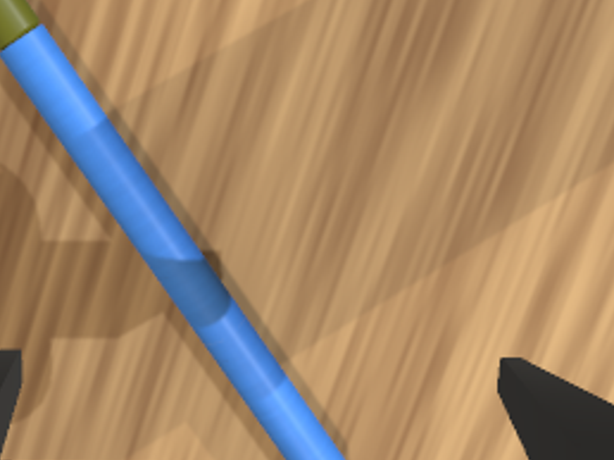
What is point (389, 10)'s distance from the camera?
0.623 ft

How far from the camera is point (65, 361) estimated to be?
0.201 meters

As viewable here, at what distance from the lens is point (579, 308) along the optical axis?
21.2 cm

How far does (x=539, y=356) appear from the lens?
21.4 cm

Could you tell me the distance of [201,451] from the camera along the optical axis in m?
0.210

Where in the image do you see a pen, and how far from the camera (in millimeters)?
(143, 215), 184 millimeters

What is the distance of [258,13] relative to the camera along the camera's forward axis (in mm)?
186

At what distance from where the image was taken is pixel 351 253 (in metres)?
0.202
